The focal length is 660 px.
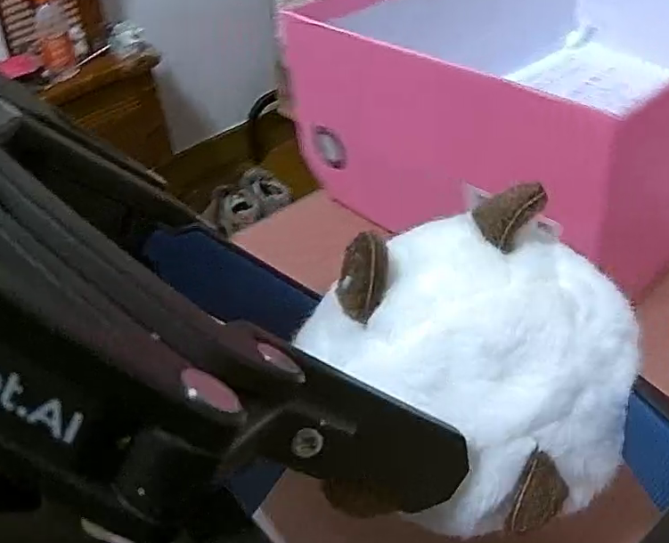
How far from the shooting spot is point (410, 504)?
12.1 centimetres

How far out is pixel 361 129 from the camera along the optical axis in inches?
12.90

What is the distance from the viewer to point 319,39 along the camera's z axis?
31.7 centimetres

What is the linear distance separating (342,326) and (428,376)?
2.1 centimetres

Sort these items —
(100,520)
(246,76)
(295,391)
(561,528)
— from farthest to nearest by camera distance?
(246,76) → (561,528) → (295,391) → (100,520)

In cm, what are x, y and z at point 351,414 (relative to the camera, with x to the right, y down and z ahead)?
(0.2, 2.3, 10.6)

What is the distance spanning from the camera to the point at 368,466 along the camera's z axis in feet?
0.361

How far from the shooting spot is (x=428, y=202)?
31.4 centimetres

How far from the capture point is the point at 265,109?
1774mm

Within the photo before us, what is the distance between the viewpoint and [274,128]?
1799mm

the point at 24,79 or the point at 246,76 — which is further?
the point at 246,76

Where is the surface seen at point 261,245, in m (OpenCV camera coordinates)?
(-0.042, -0.015, 0.376)

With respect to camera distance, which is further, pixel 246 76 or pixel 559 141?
pixel 246 76

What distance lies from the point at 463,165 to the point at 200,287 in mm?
148

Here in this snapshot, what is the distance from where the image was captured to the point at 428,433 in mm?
114

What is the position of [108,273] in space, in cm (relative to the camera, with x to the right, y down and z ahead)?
(-2.9, 0.1, 8.3)

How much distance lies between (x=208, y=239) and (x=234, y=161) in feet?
5.494

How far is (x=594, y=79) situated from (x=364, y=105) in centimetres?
23.8

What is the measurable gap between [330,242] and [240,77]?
1.448m

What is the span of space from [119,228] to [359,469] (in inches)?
3.53

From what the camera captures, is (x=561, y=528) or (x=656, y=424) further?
(x=561, y=528)

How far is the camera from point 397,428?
0.111m

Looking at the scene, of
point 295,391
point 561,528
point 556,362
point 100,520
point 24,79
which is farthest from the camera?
point 24,79
